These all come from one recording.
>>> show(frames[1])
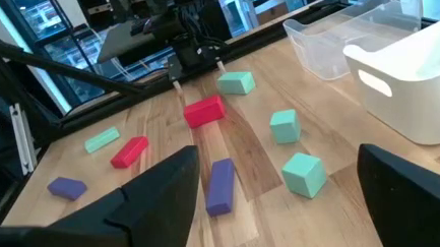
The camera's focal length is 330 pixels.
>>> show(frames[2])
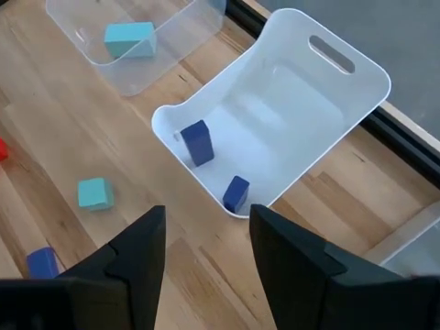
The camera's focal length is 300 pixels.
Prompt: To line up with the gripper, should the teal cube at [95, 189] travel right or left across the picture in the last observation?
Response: right

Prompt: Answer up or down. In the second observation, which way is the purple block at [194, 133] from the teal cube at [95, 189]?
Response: up

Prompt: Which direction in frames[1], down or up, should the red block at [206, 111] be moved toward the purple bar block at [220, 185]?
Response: down

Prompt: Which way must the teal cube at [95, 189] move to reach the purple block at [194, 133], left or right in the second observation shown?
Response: right

